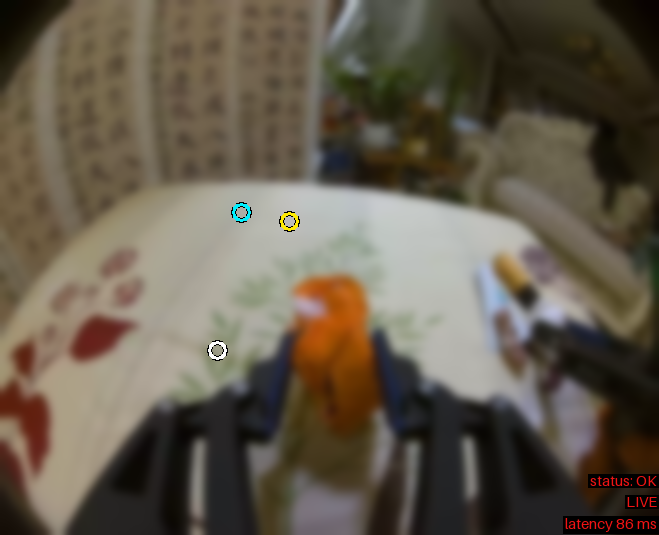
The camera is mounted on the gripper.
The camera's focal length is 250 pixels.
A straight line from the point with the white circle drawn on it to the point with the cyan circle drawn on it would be 8 inches long.
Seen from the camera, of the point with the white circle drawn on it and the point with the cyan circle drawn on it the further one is the point with the cyan circle drawn on it.
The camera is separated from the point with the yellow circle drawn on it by 11 inches.
